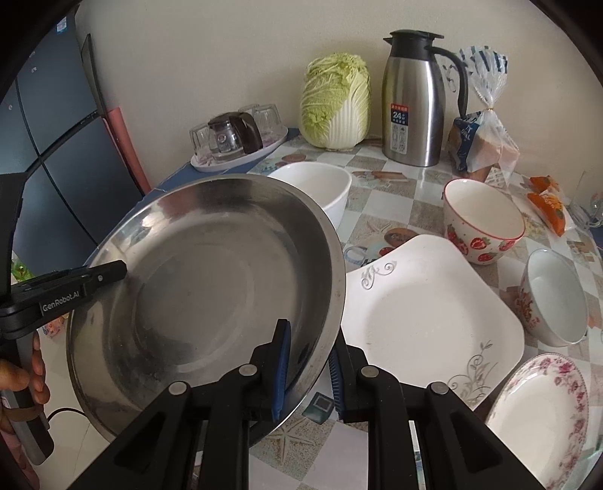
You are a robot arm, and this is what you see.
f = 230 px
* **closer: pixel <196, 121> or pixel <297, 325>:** Pixel <297, 325>
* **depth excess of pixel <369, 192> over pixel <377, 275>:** 11.8 centimetres
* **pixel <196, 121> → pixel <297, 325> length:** 93.1 centimetres
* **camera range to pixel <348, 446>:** 14.0 centimetres
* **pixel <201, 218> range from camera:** 20.1 centimetres
